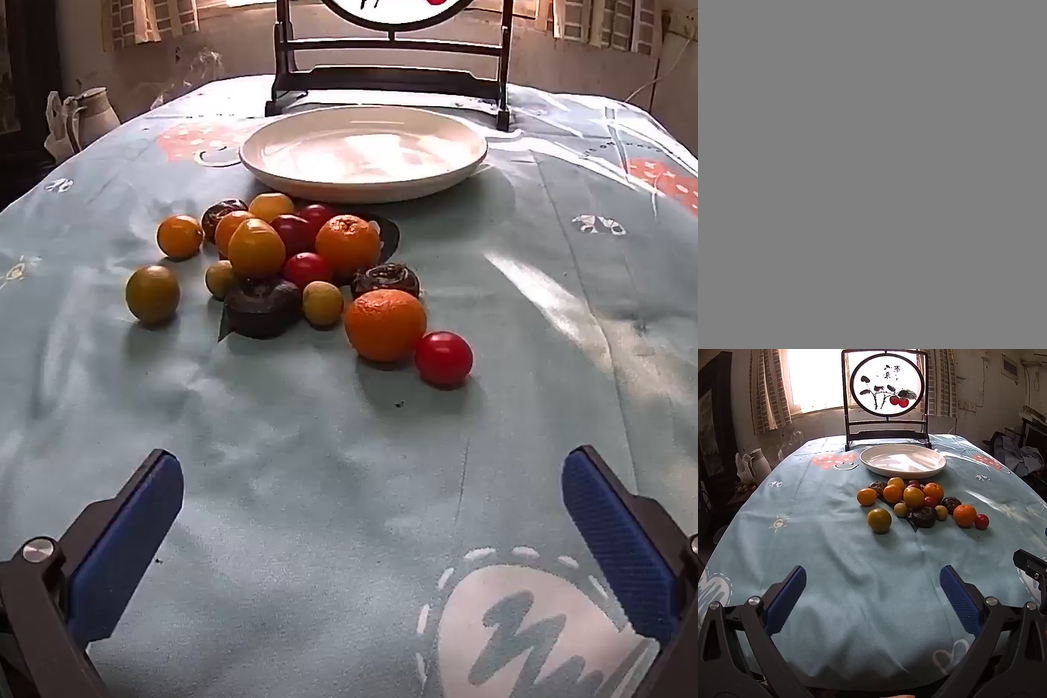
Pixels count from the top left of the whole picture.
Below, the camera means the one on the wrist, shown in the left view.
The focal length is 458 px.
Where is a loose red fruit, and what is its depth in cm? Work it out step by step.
Location: (444, 358)
Endpoints: (413, 360), (473, 360)
Span in pixels = 473 - 413 = 60 px
True span ~ 3.2 cm
Depth = focal length * true span / span in pixels = 458 * 3.2 / 60 = 24.4 cm
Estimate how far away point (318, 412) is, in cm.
22.9
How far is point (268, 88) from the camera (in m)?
0.749
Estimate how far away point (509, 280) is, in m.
0.306
